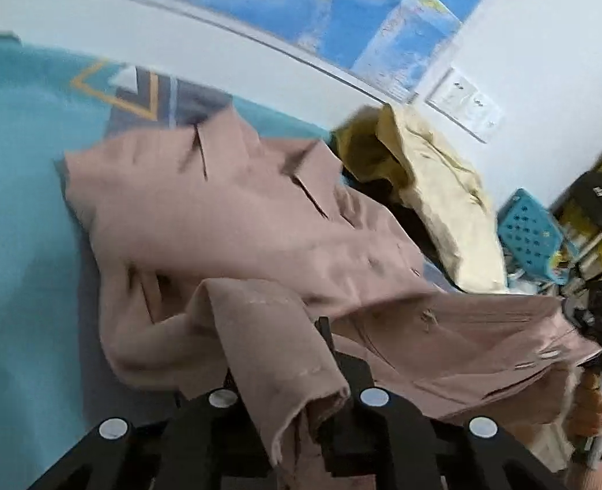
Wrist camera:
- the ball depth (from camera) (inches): Ball not found
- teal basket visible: True
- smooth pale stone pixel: No smooth pale stone in this image
